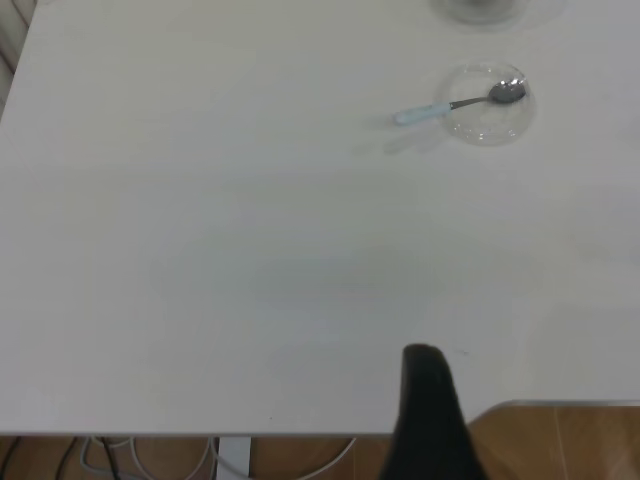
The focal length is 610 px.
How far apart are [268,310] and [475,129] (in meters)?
0.25

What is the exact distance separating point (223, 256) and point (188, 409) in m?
0.13

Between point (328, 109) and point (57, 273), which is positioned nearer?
point (57, 273)

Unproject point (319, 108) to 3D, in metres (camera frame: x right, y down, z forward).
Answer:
(-0.007, -0.130, 0.575)

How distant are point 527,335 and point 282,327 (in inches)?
7.47

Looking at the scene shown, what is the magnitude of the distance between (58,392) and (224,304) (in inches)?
5.47

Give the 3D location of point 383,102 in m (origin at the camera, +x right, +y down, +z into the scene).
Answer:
(0.053, -0.136, 0.575)

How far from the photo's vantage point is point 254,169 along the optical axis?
0.55 m

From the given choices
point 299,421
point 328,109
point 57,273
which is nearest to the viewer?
point 299,421

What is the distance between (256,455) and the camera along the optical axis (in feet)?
4.05

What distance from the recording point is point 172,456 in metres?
1.24

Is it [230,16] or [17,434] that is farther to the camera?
[230,16]

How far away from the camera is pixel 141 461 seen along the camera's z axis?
4.071 feet

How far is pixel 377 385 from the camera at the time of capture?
462 millimetres

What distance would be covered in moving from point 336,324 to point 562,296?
0.589 feet

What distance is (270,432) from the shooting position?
0.45m

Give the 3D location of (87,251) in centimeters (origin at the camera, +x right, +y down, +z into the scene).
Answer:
(-20.2, 0.4, 51.9)

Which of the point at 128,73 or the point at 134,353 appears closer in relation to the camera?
the point at 134,353

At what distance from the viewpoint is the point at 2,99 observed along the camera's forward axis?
616 mm

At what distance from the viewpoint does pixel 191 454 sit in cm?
124.1

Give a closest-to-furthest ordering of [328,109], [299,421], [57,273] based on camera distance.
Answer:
1. [299,421]
2. [57,273]
3. [328,109]

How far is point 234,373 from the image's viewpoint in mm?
470

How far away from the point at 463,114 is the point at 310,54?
161mm
